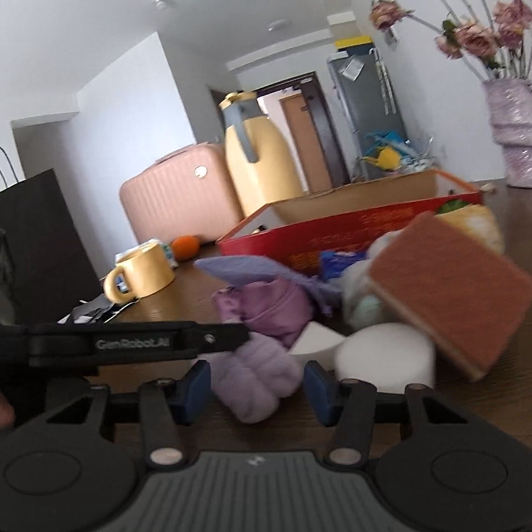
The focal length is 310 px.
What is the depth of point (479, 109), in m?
0.848
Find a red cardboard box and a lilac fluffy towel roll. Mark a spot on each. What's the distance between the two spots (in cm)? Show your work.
Red cardboard box: pixel (346, 218), depth ≈ 32.5 cm
Lilac fluffy towel roll: pixel (251, 379), depth ≈ 17.7 cm
Offset across the image ≈ 17.0 cm
Depth offset = 32.5 - 17.7 = 14.8 cm
Distance = √(offset across the image² + depth offset²) = √(17.0² + 14.8²) = 22.5 cm
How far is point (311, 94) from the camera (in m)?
3.922
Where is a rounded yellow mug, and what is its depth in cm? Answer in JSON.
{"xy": [146, 270], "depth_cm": 52.2}
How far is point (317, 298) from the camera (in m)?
0.253
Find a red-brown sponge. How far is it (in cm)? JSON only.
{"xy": [464, 294], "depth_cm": 14.8}
